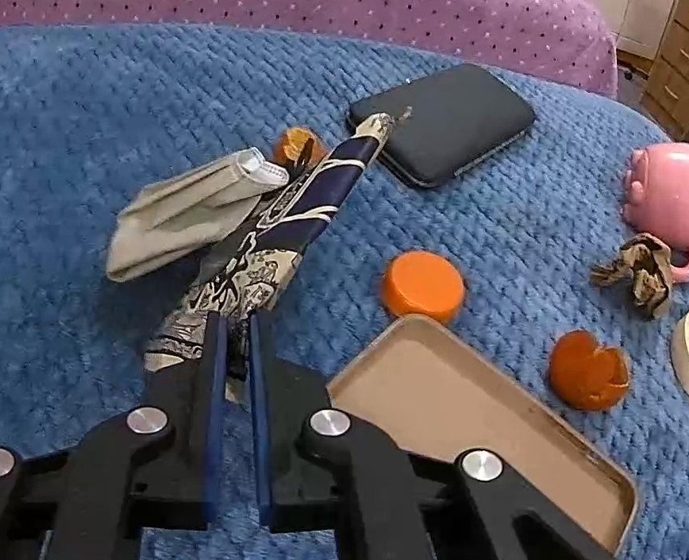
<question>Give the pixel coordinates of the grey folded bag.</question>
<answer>column 186, row 218</answer>
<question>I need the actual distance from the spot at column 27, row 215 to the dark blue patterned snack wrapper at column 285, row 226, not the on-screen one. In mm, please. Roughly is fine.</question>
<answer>156</answer>
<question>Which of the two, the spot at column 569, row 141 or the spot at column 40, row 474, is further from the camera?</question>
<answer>spot at column 569, row 141</answer>
